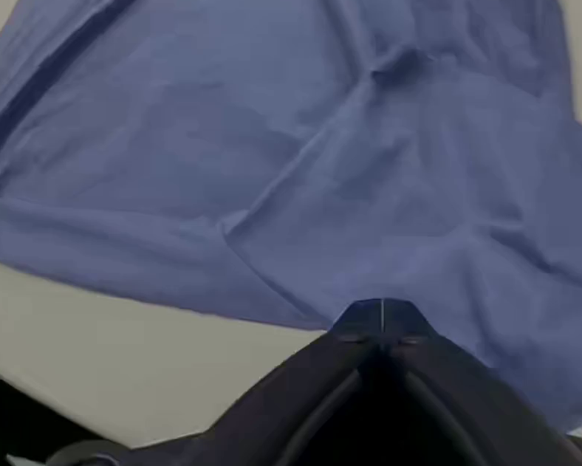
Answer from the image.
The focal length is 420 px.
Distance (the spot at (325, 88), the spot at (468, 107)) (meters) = 0.090
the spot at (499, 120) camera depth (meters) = 0.207
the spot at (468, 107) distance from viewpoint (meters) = 0.214
